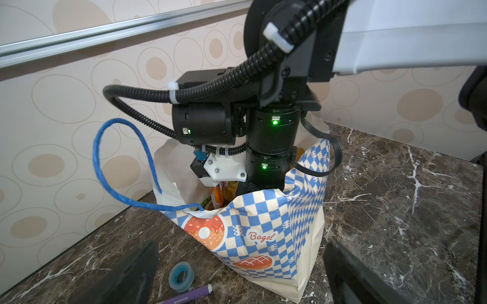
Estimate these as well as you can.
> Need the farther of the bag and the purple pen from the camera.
the purple pen
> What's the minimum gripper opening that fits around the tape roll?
5.4 cm
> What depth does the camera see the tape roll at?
37.8 cm
